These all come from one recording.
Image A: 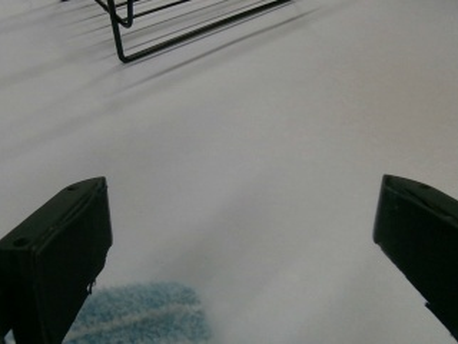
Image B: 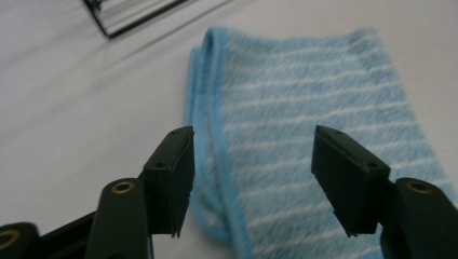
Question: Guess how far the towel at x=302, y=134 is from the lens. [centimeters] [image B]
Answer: 16.9 centimeters

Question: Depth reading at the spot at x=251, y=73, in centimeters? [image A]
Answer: 24.2 centimeters

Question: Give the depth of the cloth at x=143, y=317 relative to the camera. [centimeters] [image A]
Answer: 13.3 centimeters

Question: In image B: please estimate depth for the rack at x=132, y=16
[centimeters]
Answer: 20.8 centimeters

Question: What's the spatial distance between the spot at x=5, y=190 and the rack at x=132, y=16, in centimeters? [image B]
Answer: 16.1 centimeters

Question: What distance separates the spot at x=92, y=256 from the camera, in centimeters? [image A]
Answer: 8.4 centimeters

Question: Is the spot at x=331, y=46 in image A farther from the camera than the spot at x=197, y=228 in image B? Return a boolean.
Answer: true

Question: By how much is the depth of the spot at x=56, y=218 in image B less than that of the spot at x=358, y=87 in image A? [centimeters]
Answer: 11.2 centimeters

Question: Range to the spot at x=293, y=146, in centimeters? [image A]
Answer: 20.4 centimeters

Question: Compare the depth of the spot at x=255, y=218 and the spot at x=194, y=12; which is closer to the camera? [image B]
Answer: the spot at x=255, y=218

